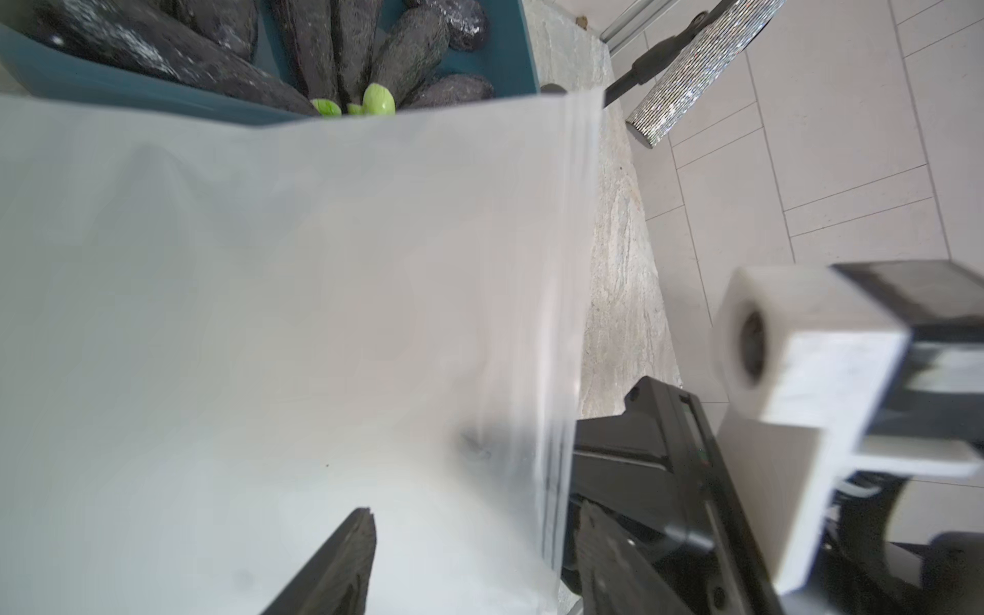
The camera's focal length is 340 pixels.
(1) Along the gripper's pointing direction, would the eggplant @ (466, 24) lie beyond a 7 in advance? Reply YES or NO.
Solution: YES.
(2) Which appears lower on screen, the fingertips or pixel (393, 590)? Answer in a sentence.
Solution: Pixel (393, 590) is lower in the image.
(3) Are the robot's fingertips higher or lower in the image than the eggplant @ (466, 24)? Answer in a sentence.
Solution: In the image, the robot's fingertips appear lower than the eggplant @ (466, 24).
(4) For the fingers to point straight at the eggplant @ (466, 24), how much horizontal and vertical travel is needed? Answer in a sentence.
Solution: The planar move that aligns the end effector with the eggplant @ (466, 24) is 0.4 in to the left and 7.1 in up.
